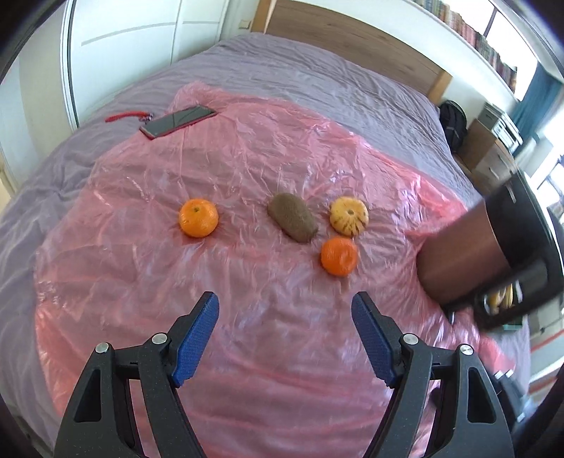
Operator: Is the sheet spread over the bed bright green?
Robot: No, it's pink
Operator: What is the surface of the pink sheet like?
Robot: Shiny and wrinkled
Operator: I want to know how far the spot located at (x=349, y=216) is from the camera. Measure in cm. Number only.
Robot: 27.4
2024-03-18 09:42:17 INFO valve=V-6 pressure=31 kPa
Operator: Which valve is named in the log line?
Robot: V-6
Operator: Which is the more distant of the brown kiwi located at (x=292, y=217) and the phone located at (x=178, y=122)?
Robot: phone
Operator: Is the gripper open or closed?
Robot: Open
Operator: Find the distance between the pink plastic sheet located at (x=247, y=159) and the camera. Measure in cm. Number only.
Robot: 29.8
